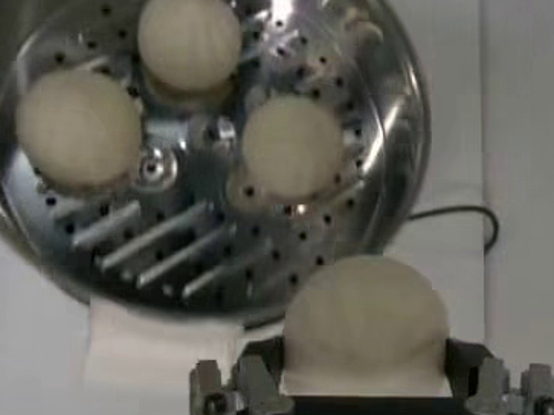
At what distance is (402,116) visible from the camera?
0.371 metres

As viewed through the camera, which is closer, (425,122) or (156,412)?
(425,122)

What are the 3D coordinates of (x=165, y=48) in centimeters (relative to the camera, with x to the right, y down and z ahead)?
(-7.8, -11.4, 38.1)

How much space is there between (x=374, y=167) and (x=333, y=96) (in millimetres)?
70

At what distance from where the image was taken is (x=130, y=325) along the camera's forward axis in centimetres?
29.3

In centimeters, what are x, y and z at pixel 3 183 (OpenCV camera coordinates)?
(-17.5, -1.5, 35.3)

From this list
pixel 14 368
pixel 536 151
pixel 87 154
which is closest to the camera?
pixel 87 154

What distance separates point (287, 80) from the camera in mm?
424

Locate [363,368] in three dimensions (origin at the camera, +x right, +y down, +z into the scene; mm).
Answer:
(37, 68, 208)

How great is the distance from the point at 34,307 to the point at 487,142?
0.530 metres

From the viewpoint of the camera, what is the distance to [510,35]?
680 millimetres

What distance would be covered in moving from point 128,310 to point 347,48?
27.8cm

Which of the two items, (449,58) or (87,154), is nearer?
(87,154)

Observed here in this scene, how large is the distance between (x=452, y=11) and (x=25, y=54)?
1.765 feet

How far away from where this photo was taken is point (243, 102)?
0.410 m

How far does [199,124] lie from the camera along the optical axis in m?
0.398

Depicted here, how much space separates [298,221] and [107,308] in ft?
0.502

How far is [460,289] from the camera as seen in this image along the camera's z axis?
1.800ft

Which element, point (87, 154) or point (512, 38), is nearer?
point (87, 154)

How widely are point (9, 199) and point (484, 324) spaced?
466 millimetres

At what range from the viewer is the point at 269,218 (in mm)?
384

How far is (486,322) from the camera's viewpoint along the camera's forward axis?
539mm

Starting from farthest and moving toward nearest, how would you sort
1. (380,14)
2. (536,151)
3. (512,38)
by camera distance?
(512,38) > (536,151) > (380,14)
